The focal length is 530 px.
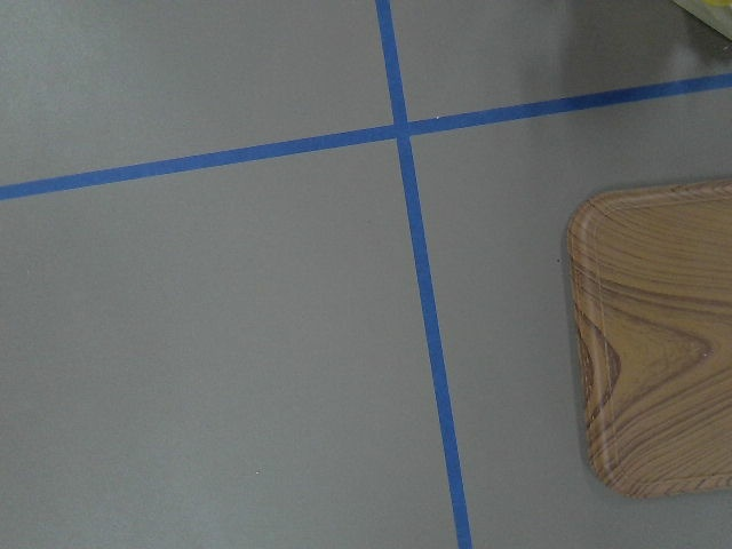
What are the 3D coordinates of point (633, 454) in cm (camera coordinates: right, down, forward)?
(18.5, 12.3, 36.7)

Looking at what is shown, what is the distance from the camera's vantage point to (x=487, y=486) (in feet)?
1.265

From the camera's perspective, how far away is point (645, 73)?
1.248ft

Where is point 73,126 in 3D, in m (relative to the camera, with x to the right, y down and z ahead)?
(-0.214, -0.110, 0.387)

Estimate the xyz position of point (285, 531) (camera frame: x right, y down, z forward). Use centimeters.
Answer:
(-5.9, 18.7, 38.9)

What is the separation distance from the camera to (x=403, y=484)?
387 mm

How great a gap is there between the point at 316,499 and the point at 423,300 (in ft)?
0.543

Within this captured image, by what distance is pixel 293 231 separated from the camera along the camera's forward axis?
1.265 ft

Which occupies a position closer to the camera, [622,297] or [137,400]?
[622,297]

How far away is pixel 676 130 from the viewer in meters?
0.380

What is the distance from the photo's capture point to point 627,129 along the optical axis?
381 millimetres

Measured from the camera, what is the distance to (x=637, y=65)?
38.0cm

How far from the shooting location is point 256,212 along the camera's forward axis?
38.6cm

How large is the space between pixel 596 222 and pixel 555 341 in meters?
0.089

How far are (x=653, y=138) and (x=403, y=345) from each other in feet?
0.766

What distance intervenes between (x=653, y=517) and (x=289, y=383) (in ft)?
0.922

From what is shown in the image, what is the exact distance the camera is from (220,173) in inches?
15.20

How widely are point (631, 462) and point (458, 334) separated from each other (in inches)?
5.81

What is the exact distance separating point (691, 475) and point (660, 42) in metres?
0.306
